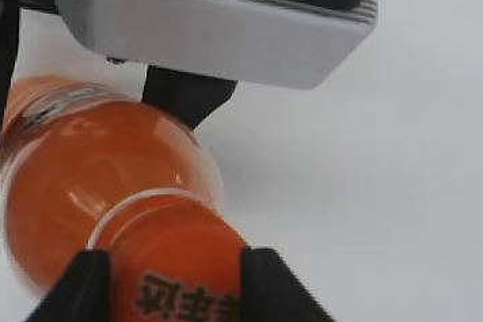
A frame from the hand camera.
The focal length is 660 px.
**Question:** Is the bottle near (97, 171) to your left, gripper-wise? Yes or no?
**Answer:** yes

